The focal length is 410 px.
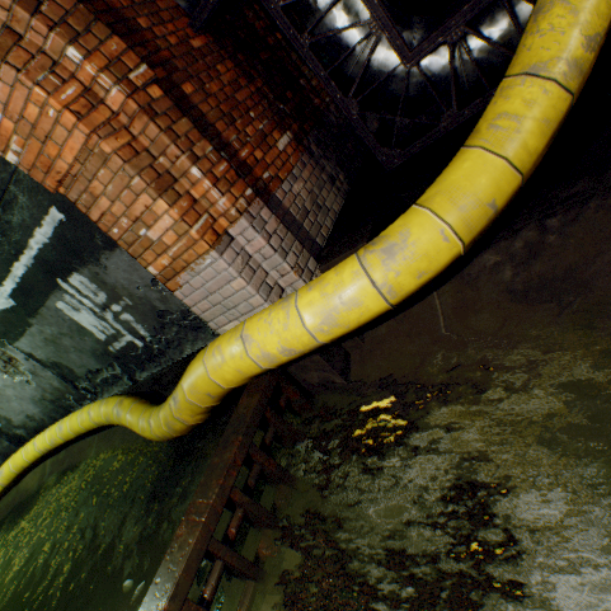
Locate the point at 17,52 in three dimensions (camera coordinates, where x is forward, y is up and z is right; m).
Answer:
(2.23, 1.43, -1.63)

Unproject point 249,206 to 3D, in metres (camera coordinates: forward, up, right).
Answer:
(3.03, 0.75, -0.42)

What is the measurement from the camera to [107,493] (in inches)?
208

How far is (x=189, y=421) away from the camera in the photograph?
3753mm

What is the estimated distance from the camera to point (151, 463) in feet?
16.2

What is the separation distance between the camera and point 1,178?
147 inches

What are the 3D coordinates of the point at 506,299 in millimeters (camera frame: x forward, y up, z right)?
(2583, 42, 1258)

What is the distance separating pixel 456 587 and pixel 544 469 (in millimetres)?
719

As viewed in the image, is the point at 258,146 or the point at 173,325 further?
the point at 173,325

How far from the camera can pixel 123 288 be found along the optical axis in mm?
4535

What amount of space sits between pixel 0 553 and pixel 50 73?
8.33 m

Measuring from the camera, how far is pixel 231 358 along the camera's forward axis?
2.92 meters

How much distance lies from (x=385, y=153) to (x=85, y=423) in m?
5.88

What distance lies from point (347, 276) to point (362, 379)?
41.6 inches

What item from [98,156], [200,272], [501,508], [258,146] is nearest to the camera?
[501,508]

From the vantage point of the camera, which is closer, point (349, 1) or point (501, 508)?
point (501, 508)

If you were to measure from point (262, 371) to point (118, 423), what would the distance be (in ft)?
12.3

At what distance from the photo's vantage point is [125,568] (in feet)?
13.0

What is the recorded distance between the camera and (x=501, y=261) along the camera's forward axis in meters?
2.68

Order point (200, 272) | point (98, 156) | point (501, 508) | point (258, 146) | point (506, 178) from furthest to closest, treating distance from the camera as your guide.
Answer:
point (258, 146) → point (200, 272) → point (98, 156) → point (506, 178) → point (501, 508)

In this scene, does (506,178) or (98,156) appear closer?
(506,178)

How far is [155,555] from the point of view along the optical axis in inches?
148

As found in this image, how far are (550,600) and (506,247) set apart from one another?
6.17ft
